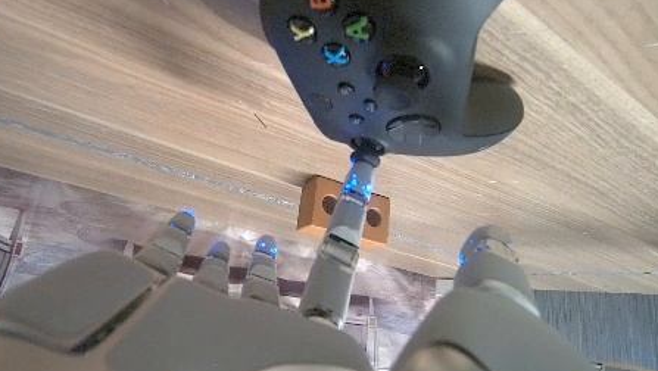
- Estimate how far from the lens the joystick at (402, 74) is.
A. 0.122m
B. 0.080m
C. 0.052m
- A.
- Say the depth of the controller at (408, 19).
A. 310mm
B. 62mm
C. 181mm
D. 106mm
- D.
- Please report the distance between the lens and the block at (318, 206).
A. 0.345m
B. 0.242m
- A.
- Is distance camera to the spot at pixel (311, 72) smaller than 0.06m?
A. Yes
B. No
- B.
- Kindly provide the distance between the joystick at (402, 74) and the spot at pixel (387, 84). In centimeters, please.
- 0.6cm
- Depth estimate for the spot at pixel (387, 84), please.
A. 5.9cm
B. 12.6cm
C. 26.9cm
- B.
